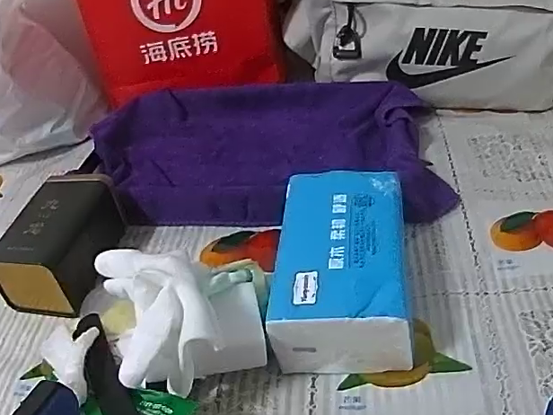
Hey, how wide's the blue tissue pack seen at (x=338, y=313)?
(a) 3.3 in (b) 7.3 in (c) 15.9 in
(a)

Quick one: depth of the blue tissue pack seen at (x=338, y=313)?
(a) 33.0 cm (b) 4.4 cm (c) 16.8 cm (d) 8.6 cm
(a)

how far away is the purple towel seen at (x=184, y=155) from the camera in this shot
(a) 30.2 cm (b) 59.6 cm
(b)

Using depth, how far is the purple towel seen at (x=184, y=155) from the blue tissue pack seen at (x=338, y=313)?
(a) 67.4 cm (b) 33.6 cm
(b)

